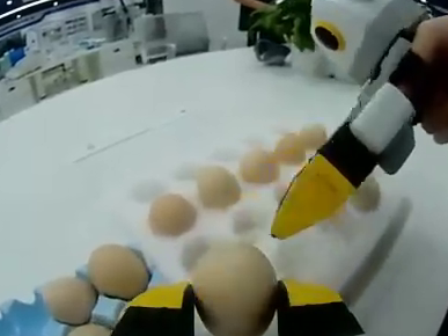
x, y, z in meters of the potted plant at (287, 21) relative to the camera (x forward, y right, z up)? [0.679, 0.186, 0.472]
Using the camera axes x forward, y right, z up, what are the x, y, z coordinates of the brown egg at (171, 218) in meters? [0.200, -0.049, -0.042]
